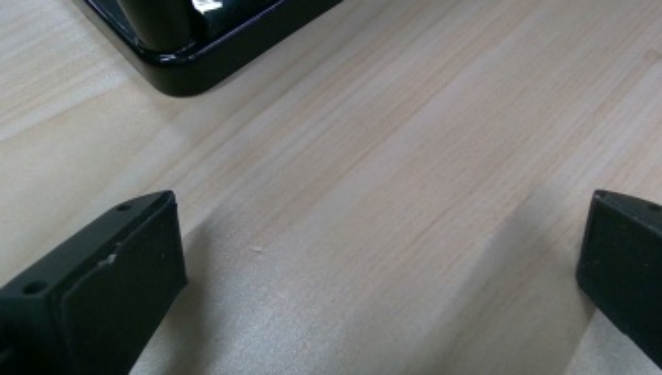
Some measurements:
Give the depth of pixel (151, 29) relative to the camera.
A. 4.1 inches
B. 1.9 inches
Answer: A. 4.1 inches
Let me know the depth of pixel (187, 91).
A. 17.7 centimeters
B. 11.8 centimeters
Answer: B. 11.8 centimeters
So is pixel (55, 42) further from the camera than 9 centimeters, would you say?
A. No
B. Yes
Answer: B. Yes
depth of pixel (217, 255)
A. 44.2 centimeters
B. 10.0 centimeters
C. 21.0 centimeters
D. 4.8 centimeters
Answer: B. 10.0 centimeters
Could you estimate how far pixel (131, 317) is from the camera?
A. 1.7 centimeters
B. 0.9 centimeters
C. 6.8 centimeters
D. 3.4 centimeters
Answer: C. 6.8 centimeters
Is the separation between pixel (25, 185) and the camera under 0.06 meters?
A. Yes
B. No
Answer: B. No
